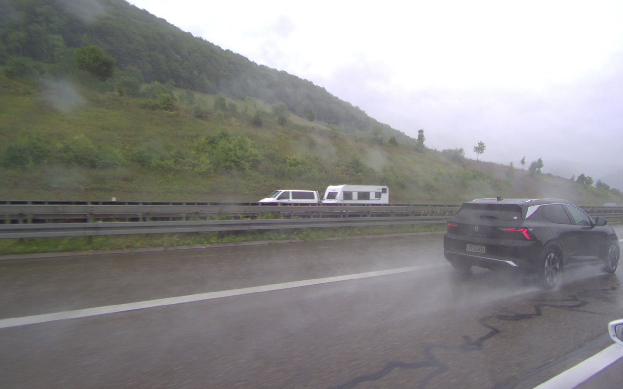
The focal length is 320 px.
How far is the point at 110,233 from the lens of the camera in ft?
27.7

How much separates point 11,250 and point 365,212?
11923 mm

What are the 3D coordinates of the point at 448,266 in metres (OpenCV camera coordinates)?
(1.98, 0.99, 4.59)

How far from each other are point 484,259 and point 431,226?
84 cm

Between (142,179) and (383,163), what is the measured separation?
3395 centimetres

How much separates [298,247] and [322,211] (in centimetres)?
317

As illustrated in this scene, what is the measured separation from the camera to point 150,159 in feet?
106

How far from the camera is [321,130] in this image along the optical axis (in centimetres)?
6435

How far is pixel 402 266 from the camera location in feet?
16.6

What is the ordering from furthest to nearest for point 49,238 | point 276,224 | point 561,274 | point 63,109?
point 63,109 > point 276,224 > point 49,238 > point 561,274

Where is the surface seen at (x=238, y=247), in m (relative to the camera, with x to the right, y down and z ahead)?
(-2.29, 1.59, 10.02)

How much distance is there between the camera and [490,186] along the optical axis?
66295 mm

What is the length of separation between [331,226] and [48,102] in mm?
45393

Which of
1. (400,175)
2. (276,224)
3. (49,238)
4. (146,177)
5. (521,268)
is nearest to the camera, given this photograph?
(521,268)

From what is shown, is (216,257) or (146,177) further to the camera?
(146,177)

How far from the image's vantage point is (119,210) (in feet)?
27.9

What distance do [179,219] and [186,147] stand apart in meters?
30.0

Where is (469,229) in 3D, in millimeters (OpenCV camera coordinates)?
(2263, 487, 4582)

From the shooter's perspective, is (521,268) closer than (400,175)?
Yes

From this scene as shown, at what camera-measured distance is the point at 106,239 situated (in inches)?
326

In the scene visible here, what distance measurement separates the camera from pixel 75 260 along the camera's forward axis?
26.5ft

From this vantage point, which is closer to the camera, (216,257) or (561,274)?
(561,274)

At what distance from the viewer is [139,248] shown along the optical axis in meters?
8.52
